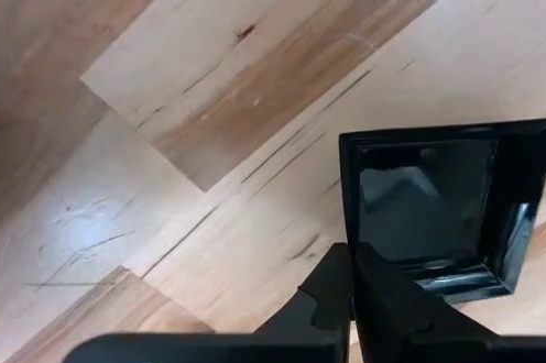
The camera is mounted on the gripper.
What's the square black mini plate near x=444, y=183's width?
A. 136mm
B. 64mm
B.
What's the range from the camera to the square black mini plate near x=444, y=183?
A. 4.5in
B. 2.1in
A.
